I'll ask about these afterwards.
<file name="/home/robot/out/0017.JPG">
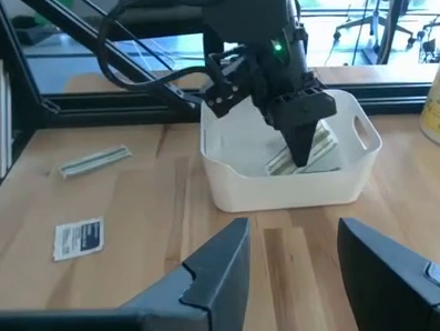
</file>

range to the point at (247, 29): 28.9 cm
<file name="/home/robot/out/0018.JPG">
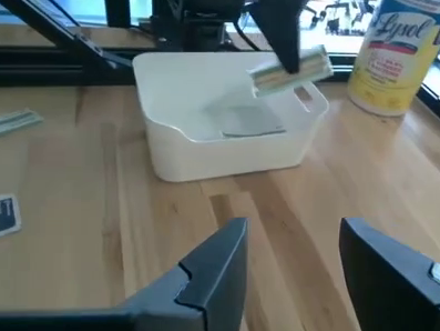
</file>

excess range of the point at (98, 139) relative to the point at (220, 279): 36.2 cm
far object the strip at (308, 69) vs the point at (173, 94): the point at (173, 94)
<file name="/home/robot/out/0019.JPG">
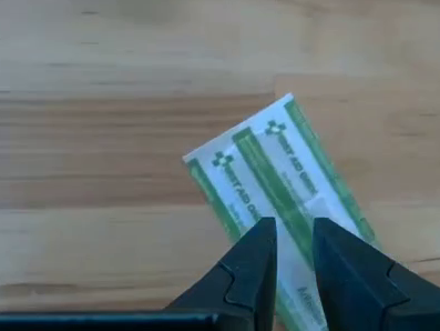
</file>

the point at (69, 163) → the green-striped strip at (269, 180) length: 6.4 cm
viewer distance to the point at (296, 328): 11.8 cm
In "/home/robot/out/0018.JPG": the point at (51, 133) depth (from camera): 43.1 cm
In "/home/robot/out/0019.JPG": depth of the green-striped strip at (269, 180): 12.1 cm
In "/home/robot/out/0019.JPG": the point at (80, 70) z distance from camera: 12.1 cm
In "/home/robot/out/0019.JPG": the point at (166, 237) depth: 11.9 cm
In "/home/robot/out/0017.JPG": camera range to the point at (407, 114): 55.9 cm
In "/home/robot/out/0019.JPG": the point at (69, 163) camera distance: 11.8 cm
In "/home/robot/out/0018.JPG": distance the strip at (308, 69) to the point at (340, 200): 14.8 cm
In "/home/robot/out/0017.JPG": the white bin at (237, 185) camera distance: 37.9 cm
